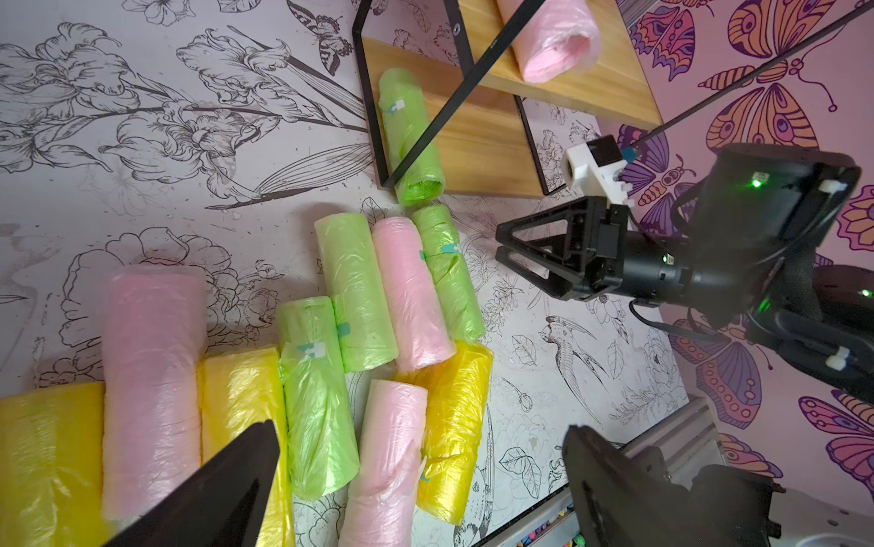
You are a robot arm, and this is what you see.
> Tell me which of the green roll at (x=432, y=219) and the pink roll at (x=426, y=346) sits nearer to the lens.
The pink roll
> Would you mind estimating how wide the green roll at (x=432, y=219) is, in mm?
Approx. 40 mm
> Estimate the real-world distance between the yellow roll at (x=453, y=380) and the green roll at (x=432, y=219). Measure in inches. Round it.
Approx. 6 in
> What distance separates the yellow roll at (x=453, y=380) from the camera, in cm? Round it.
Approx. 29 cm
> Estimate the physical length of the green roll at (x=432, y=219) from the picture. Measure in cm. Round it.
Approx. 14 cm
